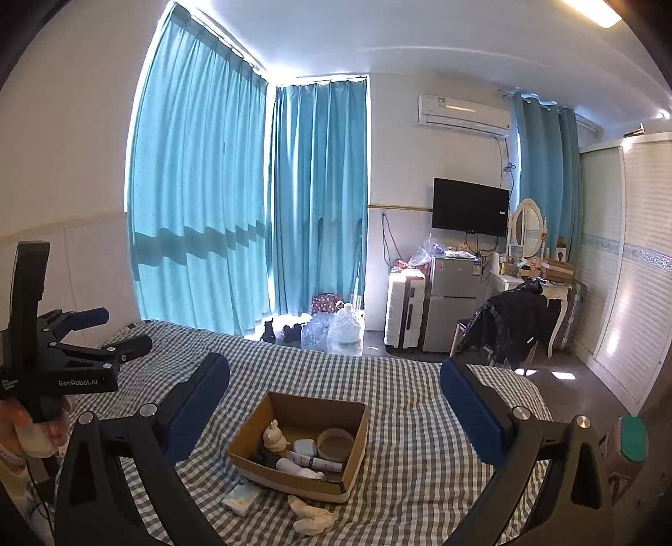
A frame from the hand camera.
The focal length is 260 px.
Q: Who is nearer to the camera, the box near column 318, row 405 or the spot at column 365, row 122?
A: the box near column 318, row 405
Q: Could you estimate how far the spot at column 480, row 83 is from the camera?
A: approx. 1.61 m
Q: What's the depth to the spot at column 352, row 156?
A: approx. 2.19 m
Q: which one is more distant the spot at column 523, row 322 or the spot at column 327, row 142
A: the spot at column 327, row 142
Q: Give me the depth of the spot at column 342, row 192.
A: approx. 2.31 m
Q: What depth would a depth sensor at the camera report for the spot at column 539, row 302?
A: approx. 1.05 m
